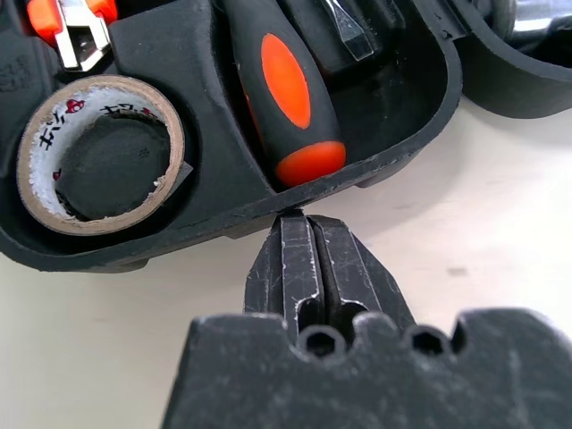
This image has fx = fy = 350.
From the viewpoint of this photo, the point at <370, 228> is 0.12 metres away.
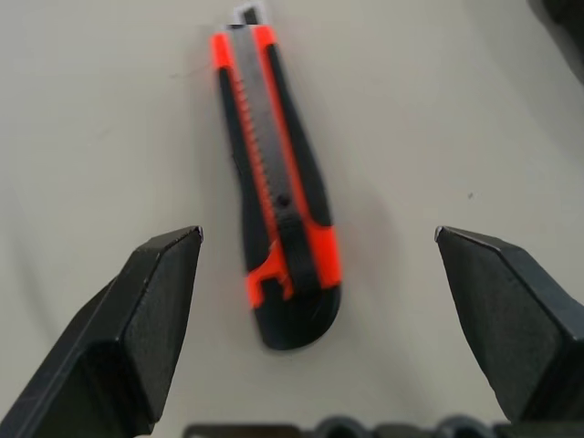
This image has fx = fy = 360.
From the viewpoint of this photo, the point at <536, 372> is 0.06 metres away.
